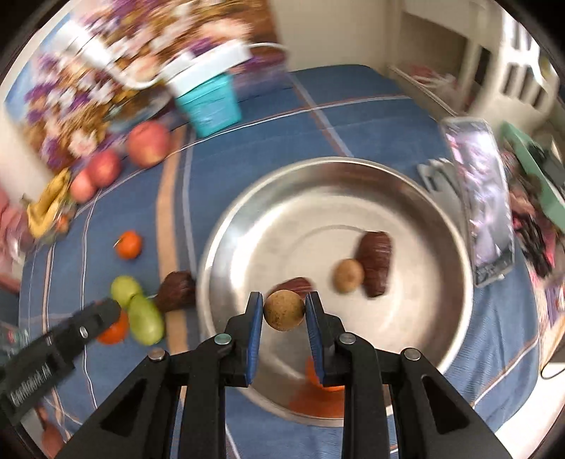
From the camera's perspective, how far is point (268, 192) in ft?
0.681

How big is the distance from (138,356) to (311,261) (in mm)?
229

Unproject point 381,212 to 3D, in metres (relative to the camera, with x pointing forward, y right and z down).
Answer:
(0.203, 0.101, -0.030)

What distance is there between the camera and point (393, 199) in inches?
7.67

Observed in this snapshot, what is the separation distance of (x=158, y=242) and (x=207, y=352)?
0.710 feet

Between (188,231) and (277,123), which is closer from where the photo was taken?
(188,231)

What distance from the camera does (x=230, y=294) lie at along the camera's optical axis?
0.189 m

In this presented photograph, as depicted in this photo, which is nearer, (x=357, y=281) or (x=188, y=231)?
(x=357, y=281)

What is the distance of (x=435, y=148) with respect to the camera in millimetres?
225

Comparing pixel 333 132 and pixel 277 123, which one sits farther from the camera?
pixel 277 123

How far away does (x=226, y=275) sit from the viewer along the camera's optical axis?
0.629 ft

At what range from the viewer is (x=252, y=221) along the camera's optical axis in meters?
0.210

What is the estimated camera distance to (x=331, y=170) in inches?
8.08

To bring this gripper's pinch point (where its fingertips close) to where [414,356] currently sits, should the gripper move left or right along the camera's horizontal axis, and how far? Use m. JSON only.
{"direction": "right", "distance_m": 0.047}

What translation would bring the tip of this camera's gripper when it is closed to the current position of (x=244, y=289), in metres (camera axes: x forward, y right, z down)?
(0.068, -0.036, 0.007)

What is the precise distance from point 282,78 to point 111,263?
0.416 meters

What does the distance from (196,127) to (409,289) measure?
1.163ft

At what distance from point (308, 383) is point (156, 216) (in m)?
0.261

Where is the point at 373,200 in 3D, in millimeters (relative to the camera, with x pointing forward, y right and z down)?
(205, 94, -44)

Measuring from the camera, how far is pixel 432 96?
268 mm

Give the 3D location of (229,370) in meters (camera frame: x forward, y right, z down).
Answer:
(0.063, -0.018, 0.043)

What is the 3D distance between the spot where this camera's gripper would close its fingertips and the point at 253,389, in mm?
78

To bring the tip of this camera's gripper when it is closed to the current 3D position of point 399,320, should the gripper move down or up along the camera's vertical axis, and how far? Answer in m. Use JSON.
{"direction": "down", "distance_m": 0.033}

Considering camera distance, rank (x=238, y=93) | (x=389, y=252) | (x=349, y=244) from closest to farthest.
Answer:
(x=389, y=252) → (x=349, y=244) → (x=238, y=93)

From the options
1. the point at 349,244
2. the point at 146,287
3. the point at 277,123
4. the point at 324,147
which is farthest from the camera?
the point at 277,123

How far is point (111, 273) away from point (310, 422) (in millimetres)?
305

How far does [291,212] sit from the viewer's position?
0.219 metres
